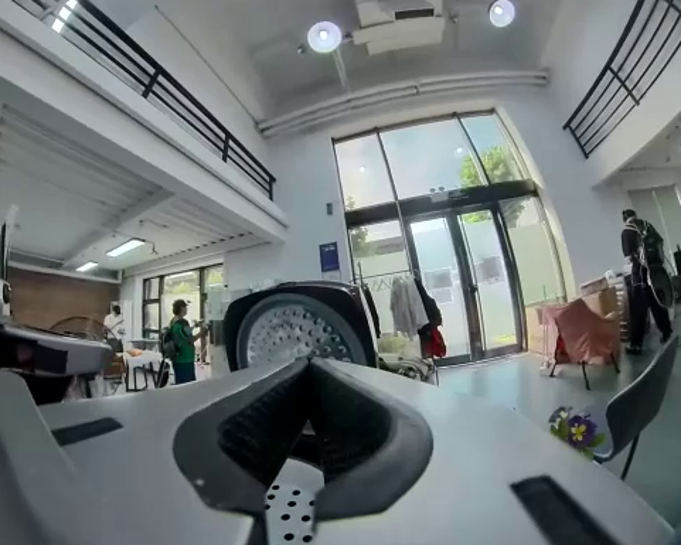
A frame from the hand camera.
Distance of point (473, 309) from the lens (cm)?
303.6 cm
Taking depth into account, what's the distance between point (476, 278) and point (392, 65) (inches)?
172.5 in
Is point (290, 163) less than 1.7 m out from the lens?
No
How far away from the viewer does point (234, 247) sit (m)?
3.655 m
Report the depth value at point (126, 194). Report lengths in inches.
67.1 in
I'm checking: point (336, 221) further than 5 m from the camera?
No
